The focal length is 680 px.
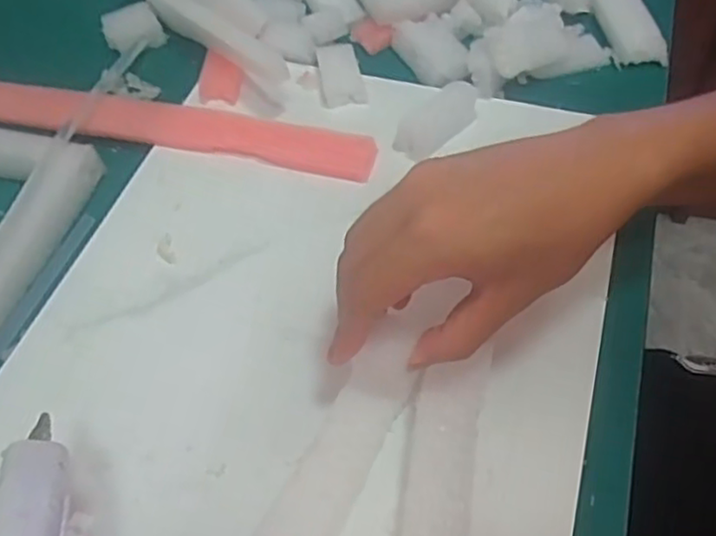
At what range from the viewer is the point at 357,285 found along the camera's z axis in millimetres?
289

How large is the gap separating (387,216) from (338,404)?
0.10 m

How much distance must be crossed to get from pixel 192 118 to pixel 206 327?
0.512ft

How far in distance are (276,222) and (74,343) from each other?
0.13 metres

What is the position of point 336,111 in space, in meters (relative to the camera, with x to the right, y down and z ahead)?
(-0.013, -0.107, 0.468)

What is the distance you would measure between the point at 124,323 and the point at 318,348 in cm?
10.8

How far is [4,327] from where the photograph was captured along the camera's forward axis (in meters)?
0.40

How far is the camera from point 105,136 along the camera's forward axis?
469 mm

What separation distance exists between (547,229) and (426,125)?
0.20 metres

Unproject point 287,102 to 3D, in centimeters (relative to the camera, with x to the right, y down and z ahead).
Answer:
(-4.7, -11.4, 48.0)

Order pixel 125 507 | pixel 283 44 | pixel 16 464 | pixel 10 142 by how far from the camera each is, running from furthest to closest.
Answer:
pixel 283 44 → pixel 10 142 → pixel 125 507 → pixel 16 464

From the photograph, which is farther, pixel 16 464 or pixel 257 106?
pixel 257 106

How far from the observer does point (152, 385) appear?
1.194ft

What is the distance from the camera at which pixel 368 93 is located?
1.565 ft

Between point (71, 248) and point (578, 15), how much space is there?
393 mm

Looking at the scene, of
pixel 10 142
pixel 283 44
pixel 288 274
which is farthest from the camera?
pixel 283 44

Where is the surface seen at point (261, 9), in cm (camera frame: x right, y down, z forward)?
(-6.8, -18.6, 50.1)

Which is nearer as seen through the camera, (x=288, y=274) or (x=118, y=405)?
(x=118, y=405)

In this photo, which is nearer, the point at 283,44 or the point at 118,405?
the point at 118,405

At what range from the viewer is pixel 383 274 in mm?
275

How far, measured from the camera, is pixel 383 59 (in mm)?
502

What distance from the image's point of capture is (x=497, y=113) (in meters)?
0.46

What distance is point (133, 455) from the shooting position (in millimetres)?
343
